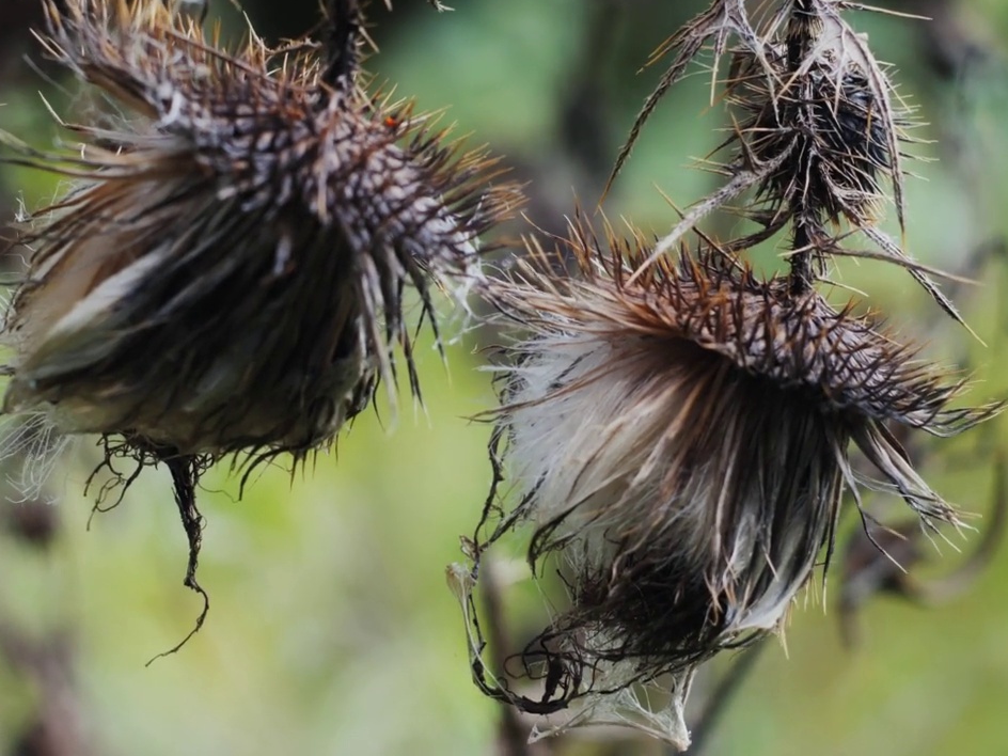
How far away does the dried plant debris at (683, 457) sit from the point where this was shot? I'd say 16.2 centimetres.
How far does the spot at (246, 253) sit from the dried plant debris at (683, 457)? ~4.1 centimetres
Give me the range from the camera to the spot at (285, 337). I'd say 15.5 centimetres.
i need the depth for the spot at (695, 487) Estimated at 16.3 centimetres.
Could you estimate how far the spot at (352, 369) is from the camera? Its depth is about 15.7 centimetres.
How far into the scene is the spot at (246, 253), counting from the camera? It's about 15.3 centimetres away.
